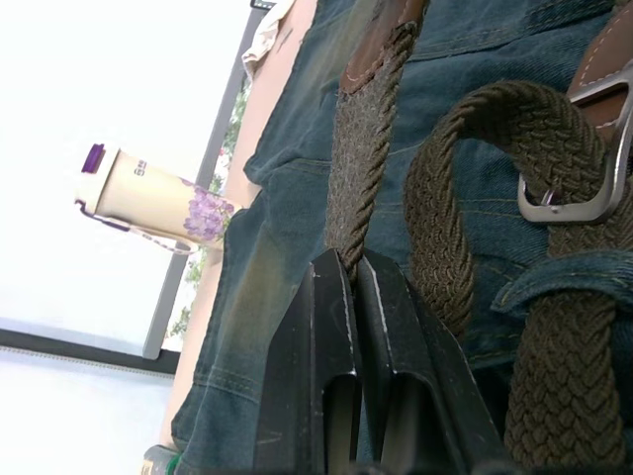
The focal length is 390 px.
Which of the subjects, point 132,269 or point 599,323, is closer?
point 599,323

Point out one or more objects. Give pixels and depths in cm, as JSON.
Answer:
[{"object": "buckle", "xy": [590, 211], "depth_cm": 10.2}, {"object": "braided belt", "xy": [445, 228], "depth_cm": 9.9}]

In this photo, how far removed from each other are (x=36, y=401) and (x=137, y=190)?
16.82 inches

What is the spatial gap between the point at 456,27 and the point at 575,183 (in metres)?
0.157

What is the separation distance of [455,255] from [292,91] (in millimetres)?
422

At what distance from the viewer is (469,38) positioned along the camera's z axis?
0.208m

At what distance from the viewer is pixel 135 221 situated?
448 mm

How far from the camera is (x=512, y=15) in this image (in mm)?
184

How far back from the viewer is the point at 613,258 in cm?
8.9

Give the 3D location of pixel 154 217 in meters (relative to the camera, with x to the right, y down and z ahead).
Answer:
(-0.187, -0.023, 0.450)

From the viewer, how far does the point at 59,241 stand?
68.2cm

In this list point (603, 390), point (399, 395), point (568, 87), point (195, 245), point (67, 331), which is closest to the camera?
point (399, 395)

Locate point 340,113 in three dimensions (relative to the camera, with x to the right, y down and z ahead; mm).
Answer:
(7, -37, 116)

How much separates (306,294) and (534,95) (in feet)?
0.272

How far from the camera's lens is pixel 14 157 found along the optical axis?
68.4 centimetres

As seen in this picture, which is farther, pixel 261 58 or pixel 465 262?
pixel 261 58

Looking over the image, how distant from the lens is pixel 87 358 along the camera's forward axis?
2.104 ft

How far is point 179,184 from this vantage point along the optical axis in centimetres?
46.5
